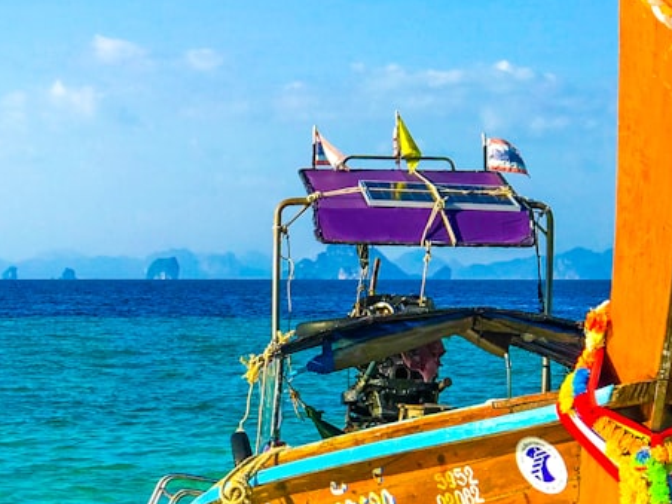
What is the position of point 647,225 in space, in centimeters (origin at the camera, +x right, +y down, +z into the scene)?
(122, -10, 571)

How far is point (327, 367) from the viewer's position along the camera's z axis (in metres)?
8.45

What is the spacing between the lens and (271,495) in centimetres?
779

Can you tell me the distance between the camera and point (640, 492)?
6065 mm

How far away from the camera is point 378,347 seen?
28.3 feet

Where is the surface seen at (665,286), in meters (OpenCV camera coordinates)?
(1.29, 0.14, 5.71)

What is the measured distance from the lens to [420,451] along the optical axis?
6.88 m

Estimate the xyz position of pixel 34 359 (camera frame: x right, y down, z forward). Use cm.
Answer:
(-988, 350, 4511)

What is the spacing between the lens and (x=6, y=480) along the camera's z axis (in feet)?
62.1

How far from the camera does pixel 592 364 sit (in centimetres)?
611

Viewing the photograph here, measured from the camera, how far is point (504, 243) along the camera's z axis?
970 centimetres

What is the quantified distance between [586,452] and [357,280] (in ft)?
13.2

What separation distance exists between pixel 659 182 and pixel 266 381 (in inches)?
151

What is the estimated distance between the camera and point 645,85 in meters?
5.52

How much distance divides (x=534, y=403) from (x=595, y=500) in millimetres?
509
